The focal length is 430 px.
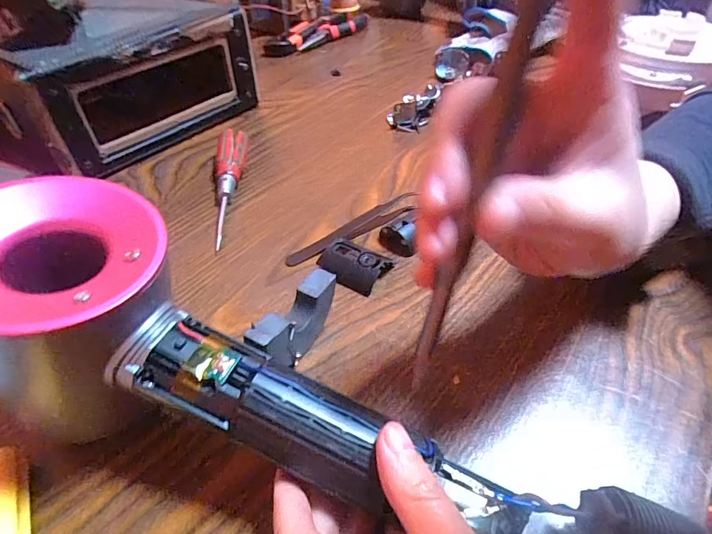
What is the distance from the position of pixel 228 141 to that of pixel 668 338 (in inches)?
13.87

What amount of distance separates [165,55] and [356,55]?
0.30m

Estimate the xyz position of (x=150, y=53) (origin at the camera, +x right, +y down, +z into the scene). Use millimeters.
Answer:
(-171, -178, 356)

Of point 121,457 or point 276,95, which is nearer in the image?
point 121,457

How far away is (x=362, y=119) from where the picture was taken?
0.45m

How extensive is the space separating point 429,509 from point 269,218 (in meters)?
0.25

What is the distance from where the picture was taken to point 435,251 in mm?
123

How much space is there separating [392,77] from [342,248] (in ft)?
1.11

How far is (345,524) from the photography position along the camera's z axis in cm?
16.7

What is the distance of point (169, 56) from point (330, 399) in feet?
1.12

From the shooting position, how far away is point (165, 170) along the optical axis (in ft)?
1.25

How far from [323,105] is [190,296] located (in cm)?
29.4

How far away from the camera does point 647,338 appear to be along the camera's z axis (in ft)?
0.80

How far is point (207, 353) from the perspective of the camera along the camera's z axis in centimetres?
16.7

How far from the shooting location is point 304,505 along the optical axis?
0.15 metres

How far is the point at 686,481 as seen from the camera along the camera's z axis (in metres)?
0.19

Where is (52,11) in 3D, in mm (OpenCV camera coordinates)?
(-225, -189, 318)

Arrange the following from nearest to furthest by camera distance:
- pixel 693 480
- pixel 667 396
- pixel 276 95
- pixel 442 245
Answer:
pixel 442 245 → pixel 693 480 → pixel 667 396 → pixel 276 95

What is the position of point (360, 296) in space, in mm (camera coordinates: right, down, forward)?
(3, 19, 272)

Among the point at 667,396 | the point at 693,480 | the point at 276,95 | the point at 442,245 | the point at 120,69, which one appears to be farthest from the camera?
the point at 276,95

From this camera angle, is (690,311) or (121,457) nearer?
(121,457)

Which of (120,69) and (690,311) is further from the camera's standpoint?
(120,69)

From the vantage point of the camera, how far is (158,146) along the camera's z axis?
39.3cm
